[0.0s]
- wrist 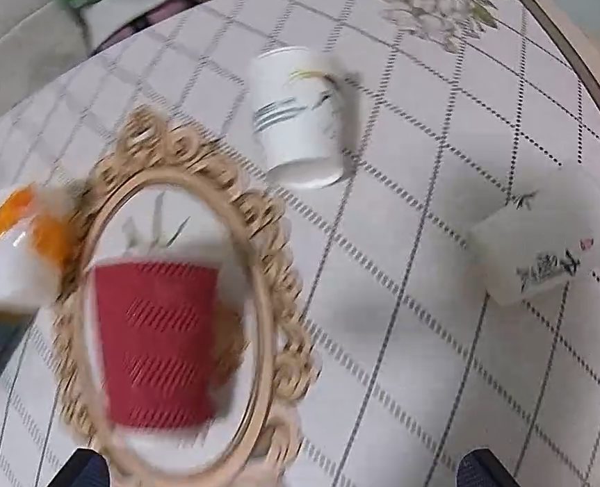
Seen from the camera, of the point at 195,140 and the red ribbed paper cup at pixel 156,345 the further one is the point at 195,140.
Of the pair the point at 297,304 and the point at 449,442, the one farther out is the point at 297,304.
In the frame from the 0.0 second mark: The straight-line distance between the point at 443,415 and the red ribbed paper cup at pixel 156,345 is 19.6 centimetres.
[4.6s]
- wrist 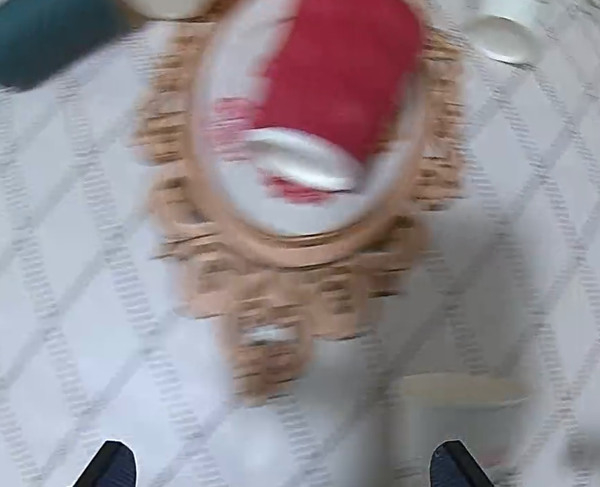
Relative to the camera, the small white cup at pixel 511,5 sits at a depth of 26.4 centimetres.
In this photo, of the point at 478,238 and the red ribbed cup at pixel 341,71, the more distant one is the point at 478,238.
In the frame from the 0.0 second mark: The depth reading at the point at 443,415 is 26.2 centimetres.
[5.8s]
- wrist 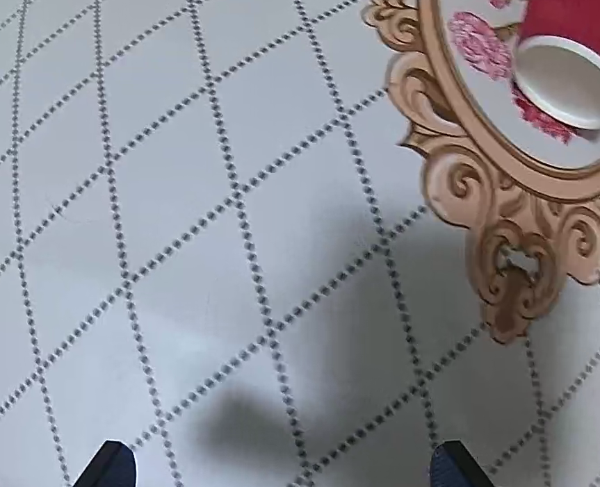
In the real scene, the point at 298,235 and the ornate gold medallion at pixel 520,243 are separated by 11.1 centimetres, point to point.
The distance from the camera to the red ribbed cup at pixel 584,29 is 15.7 centimetres.
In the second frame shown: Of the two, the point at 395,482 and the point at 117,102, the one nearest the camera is the point at 395,482.
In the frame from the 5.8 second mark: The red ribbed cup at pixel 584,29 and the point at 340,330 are 19.5 centimetres apart.
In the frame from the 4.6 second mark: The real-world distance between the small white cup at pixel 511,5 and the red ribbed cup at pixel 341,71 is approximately 17.7 centimetres.
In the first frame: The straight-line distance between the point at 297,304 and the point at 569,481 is 24.5 centimetres.
